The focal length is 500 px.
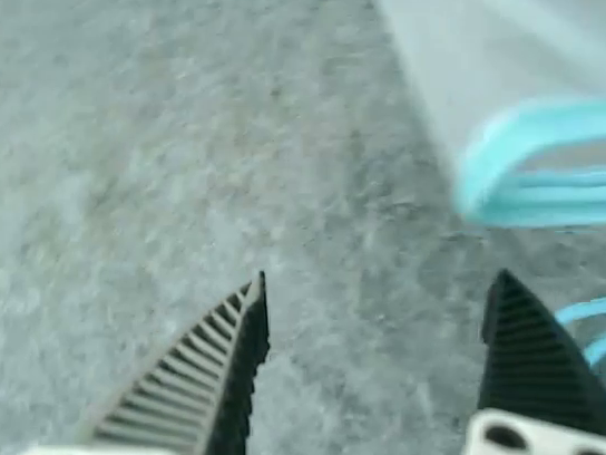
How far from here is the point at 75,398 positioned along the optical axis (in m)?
0.247

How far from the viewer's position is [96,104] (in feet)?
0.933

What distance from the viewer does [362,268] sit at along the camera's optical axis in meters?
0.234

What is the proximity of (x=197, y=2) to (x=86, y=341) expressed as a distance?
19.3cm

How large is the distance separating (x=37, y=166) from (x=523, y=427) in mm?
281

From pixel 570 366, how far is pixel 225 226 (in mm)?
186

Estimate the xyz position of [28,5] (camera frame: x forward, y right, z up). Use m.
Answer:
(0.311, -0.167, 0.136)

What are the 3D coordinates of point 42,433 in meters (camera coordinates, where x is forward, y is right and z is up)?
(0.246, -0.123, -0.097)

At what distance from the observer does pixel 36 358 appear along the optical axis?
0.840 feet

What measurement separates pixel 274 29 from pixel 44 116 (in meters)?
0.139

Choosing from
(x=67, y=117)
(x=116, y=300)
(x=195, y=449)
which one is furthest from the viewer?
(x=67, y=117)

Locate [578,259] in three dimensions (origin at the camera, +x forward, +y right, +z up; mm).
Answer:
(217, 121, -14)

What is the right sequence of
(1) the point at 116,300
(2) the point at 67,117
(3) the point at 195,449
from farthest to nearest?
1. (2) the point at 67,117
2. (1) the point at 116,300
3. (3) the point at 195,449

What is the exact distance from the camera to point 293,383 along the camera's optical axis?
22.9cm

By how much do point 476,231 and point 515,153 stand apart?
11.4 centimetres

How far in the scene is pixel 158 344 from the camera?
24.5 cm

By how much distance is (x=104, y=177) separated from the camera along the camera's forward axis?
0.273m

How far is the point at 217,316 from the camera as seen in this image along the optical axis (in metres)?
0.110

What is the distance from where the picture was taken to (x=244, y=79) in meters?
0.270

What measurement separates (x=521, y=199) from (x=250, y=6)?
0.680 feet

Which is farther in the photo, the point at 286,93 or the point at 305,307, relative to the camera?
the point at 286,93

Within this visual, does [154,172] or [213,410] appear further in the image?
[154,172]

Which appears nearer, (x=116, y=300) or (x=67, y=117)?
(x=116, y=300)
